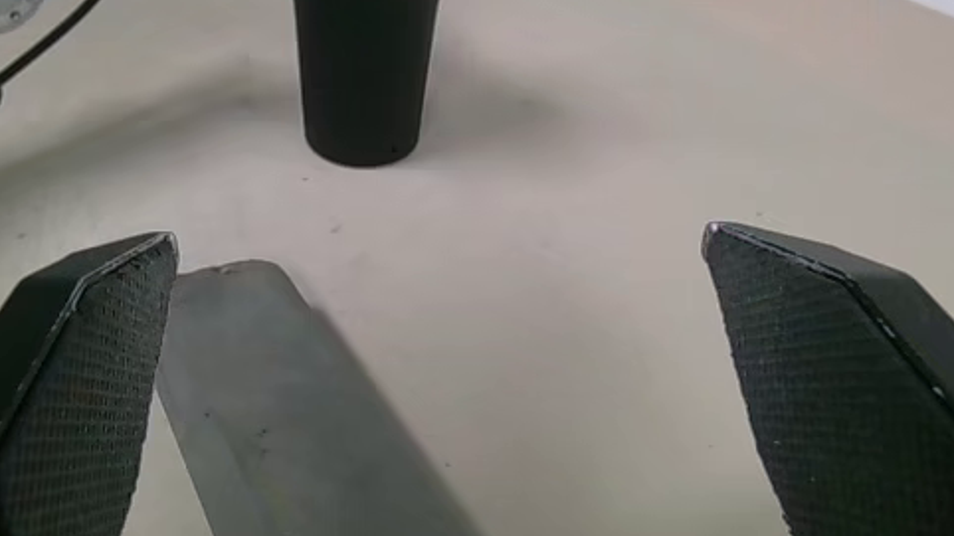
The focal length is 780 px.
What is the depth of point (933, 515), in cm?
6.2
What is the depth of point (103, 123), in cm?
40.0
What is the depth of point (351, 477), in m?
0.213
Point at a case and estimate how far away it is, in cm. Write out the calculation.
Position in the image: (319, 493)
Opposite edges: (204, 512), (403, 423)
Size in the image = √((403 - 204)² + (512 - 423)²) = 218 px
Physical size ≈ 6.0 cm
Distance from the camera = focal length · physical size / size in the image = 780 · 6.0 / 218 = 21.5 cm
